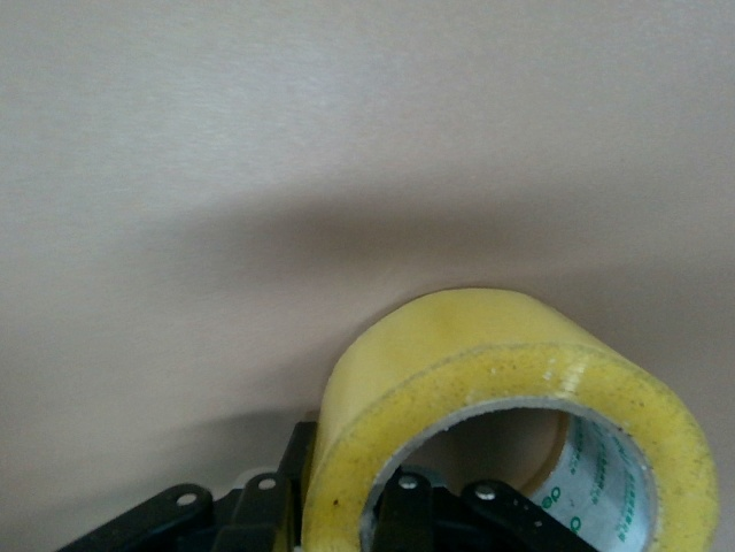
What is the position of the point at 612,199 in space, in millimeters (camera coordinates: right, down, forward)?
(83, -28, 152)

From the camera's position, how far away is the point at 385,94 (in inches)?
5.48

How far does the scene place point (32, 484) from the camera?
16.0cm

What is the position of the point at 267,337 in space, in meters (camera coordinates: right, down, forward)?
(-0.036, 0.020, 0.154)

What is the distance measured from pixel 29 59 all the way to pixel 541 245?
0.17 meters

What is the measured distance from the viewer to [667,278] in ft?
0.53

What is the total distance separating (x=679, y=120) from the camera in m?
0.15

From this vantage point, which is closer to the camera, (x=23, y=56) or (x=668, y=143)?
(x=23, y=56)

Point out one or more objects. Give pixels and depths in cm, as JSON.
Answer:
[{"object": "roll", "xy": [505, 392], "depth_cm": 10.2}]

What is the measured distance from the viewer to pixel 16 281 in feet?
0.47

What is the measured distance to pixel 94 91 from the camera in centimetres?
13.2

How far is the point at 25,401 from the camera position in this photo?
15.3 cm

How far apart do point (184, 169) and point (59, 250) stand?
49 millimetres

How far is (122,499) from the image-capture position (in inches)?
6.48

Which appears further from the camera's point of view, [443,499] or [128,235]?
[128,235]

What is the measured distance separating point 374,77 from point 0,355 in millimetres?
154

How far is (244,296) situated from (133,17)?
0.09 metres
